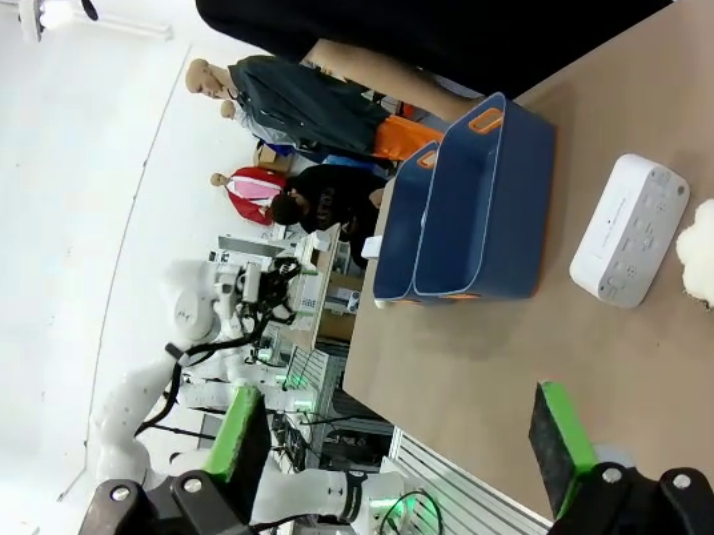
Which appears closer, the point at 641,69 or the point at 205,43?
the point at 641,69

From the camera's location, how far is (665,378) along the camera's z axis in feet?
1.183

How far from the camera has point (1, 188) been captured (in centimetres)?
419.5

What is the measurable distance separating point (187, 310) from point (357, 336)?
48.1 centimetres

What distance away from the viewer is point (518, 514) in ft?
2.296

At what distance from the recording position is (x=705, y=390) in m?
0.315

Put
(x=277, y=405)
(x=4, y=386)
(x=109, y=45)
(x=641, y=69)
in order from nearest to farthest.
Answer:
(x=641, y=69) → (x=277, y=405) → (x=4, y=386) → (x=109, y=45)

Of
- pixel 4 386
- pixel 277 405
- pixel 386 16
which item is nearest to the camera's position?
pixel 386 16

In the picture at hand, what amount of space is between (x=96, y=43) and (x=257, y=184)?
105.42 inches

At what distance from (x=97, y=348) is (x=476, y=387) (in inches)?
197.90

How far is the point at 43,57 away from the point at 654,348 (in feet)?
20.055

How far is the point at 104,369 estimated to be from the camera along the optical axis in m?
4.702

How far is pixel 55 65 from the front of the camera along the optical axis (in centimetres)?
442.6

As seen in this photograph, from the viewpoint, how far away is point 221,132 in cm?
535.0

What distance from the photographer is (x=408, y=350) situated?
92.6 cm

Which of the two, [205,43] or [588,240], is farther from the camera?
[205,43]

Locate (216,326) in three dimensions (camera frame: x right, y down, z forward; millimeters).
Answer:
(-302, 127, 1000)

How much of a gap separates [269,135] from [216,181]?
3.097 m

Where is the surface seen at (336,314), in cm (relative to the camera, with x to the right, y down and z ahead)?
(-11.5, 26.1, 265.8)

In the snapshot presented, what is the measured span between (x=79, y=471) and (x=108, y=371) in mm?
1229

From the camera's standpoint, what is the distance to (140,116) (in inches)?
192.99

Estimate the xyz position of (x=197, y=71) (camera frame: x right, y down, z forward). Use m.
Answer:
(-0.776, -0.940, 2.108)

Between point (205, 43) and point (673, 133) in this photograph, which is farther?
point (205, 43)
